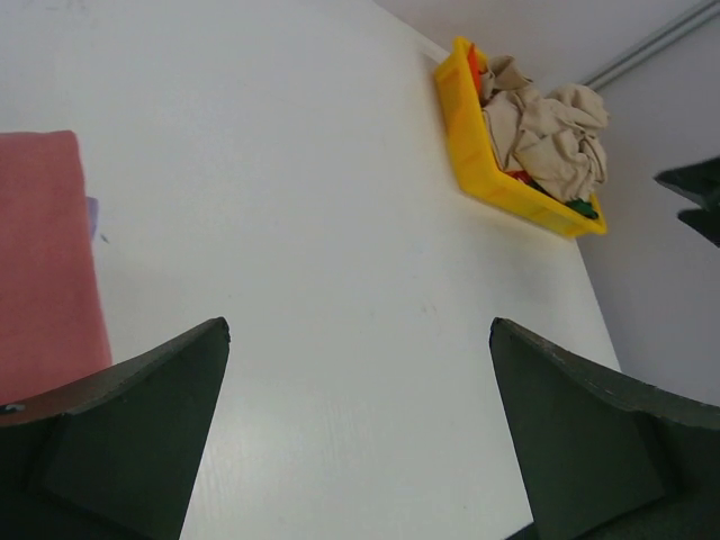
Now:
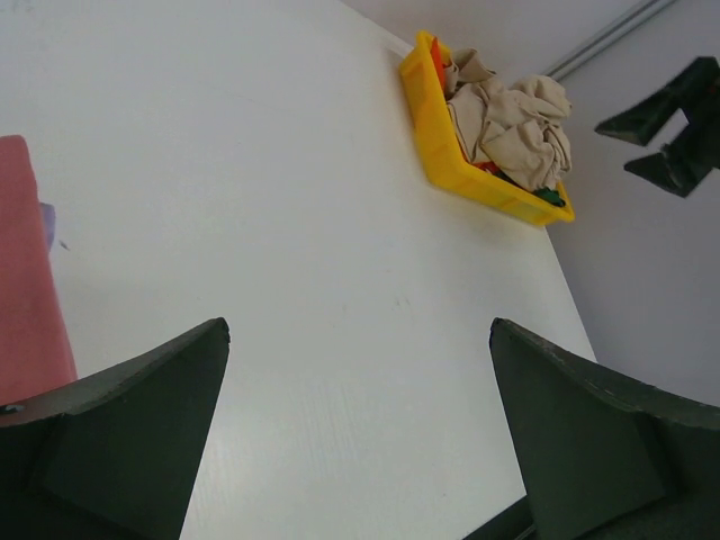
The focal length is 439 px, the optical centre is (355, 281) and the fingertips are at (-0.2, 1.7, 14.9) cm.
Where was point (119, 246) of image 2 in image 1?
[156, 241]
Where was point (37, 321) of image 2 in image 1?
[79, 311]
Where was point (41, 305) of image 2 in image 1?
[83, 296]
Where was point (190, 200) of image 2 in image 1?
[223, 197]
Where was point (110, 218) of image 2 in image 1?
[149, 214]
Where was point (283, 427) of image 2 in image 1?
[304, 430]
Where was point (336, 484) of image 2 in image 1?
[354, 490]
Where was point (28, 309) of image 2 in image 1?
[72, 300]
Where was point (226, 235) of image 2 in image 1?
[255, 233]
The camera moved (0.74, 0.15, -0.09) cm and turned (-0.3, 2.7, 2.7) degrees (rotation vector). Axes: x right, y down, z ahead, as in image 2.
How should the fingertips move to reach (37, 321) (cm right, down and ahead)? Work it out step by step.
Match in image 1: (79, 311)
Lens distortion: small
Corrected for the turn = (79, 311) rotated by (0.3, -2.7, -2.7) degrees = (51, 323)
Disparity in x = 51 − 37 = 14 px
Pixels from centre = 51 − 355 = -304 px
Depth = (focal length × move right − pixels from centre × move ahead) / disparity = (439 × 0.74 − (-304) × (-0.09)) / 14 = (324.86 − 27.36) / 14 = 297.5 / 14 = 21.2 cm
Right of the camera = (x − centre x) × depth / focal length = (37 − 355) × 21.2 / 439 = -15.4 cm
Down from the camera = (y − centre y) × depth / focal length = (321 − 281) × 21.2 / 439 = 1.9 cm
Offset = (right, down, depth) − fingertips = (-15.4, 1.9, 21.2) − (-0.2, 1.7, 14.9) = (-15.2, 0.2, 6.3) cm
Would the fingertips close on that exact spot? no
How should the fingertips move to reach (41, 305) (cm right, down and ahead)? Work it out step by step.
Match in image 1: (83, 296)
Lens distortion: small
Corrected for the turn = (83, 296) rotated by (0.3, -2.7, -2.7) degrees = (55, 308)
Disparity in x = 55 − 41 = 14 px
Pixels from centre = 55 − 355 = -300 px
Depth = (focal length × move right − pixels from centre × move ahead) / disparity = (439 × 0.74 − (-300) × (-0.09)) / 14 = (324.86 − 27) / 14 = 297.86 / 14 = 21.3 cm
Right of the camera ≈ -15.4 cm
Down from the camera ≈ 1.1 cm
Offset = (right, down, depth) − fingertips = (-15.4, 1.1, 21.3) − (-0.2, 1.7, 14.9) = (-15.2, -0.6, 6.4) cm
Would the fingertips close on that exact spot? no
